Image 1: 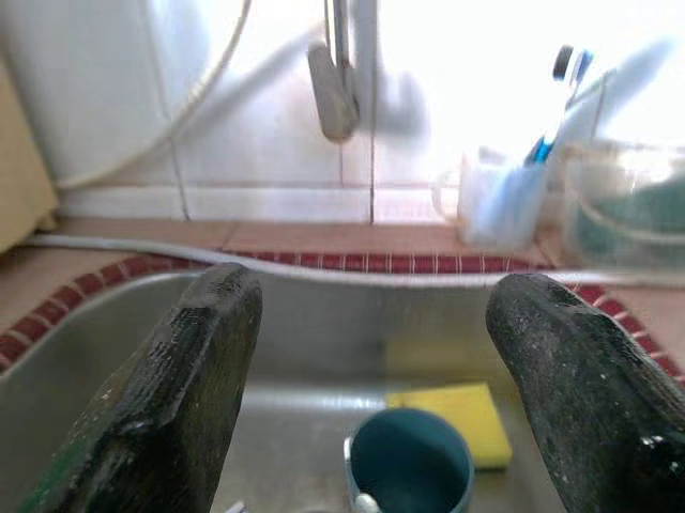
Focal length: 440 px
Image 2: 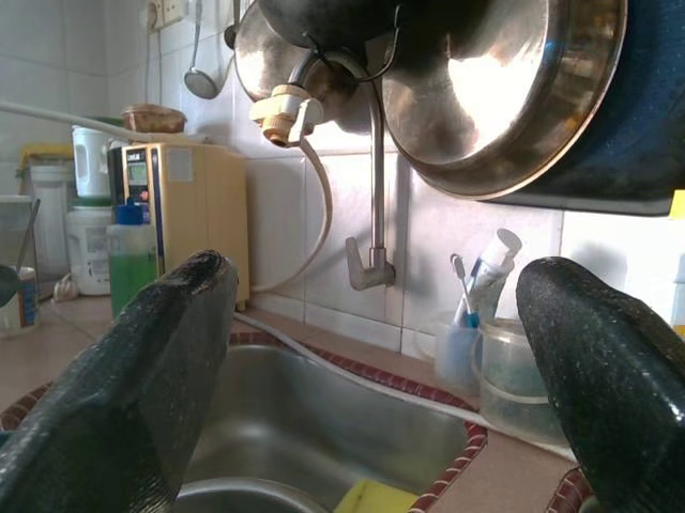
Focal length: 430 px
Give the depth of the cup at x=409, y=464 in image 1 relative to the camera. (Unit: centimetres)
~30.6 cm
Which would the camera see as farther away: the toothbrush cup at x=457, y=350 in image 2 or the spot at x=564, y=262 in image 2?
The toothbrush cup at x=457, y=350 in image 2
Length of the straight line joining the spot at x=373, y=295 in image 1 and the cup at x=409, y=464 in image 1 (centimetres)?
~13.0 cm
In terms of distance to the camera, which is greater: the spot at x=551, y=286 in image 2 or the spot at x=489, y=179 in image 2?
The spot at x=489, y=179 in image 2
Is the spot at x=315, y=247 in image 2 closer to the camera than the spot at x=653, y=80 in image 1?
No
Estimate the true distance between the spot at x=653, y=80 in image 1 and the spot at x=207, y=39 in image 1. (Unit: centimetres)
~37.4 cm
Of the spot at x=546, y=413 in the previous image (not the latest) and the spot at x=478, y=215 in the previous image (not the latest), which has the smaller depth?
The spot at x=546, y=413 in the previous image (not the latest)
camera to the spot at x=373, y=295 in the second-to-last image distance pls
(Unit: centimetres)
~35.8 cm
